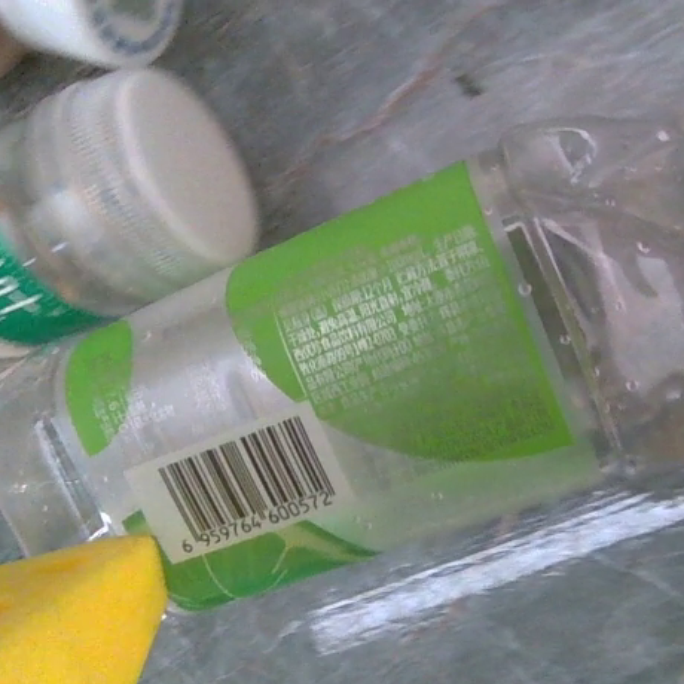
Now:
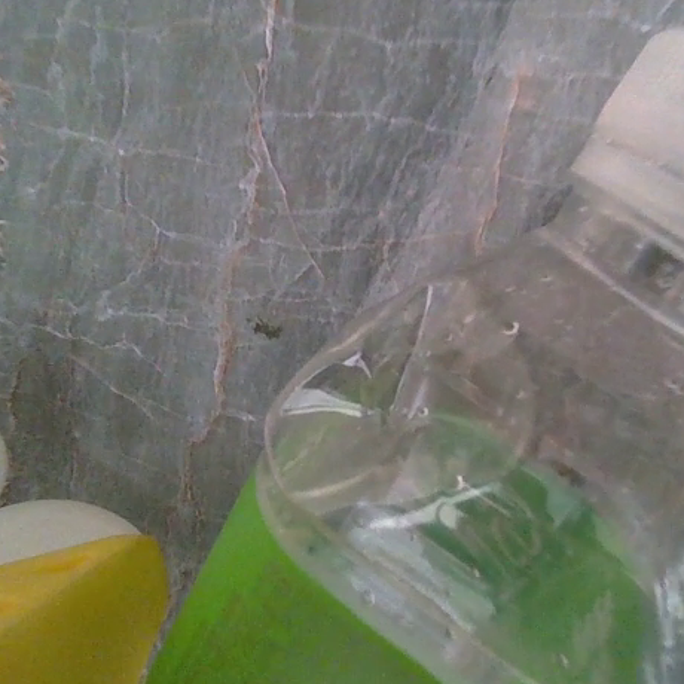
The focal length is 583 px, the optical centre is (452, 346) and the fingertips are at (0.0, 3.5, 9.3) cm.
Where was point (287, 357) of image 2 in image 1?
[470, 119]
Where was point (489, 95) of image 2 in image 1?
out of view
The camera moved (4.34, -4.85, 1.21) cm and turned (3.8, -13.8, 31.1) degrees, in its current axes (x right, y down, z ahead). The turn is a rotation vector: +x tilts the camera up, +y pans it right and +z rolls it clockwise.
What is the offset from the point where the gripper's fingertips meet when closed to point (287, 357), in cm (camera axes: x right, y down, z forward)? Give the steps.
Same point in image 1: (470, 119)
Lens distortion: small
With the camera's turn undone = (470, 119) rotated by (-3.8, 13.8, -31.1) degrees = (495, 144)
Shift in y = 144 - 357 = -213 px
Pixels from centre = 144 - 346 = -202 px
Depth = (focal length * move down - pixels from centre * move ahead) / shift = (583 * (-4.85) - (-202) * 1.21) / (-213) = (-2827.55 - (-244.42)) / (-213) = -2583.13 / (-213) = 12.1 cm
Right of the camera = (x - centre x) * depth / focal length = (287 - 452) * 12.1 / 583 = -3.4 cm
Down from the camera = (y - centre y) * depth / focal length = (357 - 346) * 12.1 / 583 = 0.2 cm
From the fingertips = (right, down, depth) - fingertips = (-3.4, 0.2, 12.1) - (0.0, 3.5, 9.3) = (-3.4, -3.3, 2.8) cm
Between the fingers? no
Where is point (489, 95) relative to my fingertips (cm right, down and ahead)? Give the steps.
Same point in image 1: out of view, so can't triangulate
Estimated depth ~ 9.9 cm
Right of the camera = (x - centre x) * depth / focal length = (489 - 452) * 9.9 / 583 = 0.6 cm
Down from the camera = (y - centre y) * depth / focal length = (95 - 346) * 9.9 / 583 = -4.3 cm
From the fingertips = (right, down, depth) - fingertips = (0.6, -4.3, 9.9) - (0.0, 3.5, 9.3) = (0.6, -7.8, 0.6) cm
Between the fingers? no
